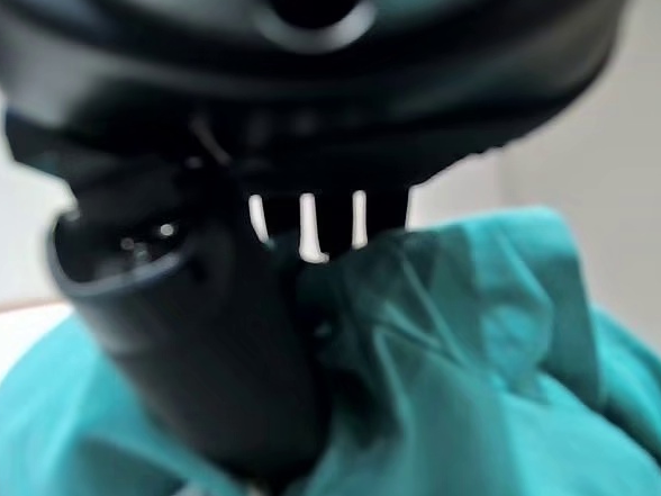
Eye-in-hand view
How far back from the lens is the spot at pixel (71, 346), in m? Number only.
0.094

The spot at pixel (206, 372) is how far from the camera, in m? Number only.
0.061

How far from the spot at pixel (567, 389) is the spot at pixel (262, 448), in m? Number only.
0.088

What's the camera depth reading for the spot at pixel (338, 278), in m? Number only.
0.095

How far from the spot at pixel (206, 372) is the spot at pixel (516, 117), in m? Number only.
0.075

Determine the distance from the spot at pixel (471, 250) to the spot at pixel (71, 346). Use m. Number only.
0.118

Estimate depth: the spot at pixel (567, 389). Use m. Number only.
0.098

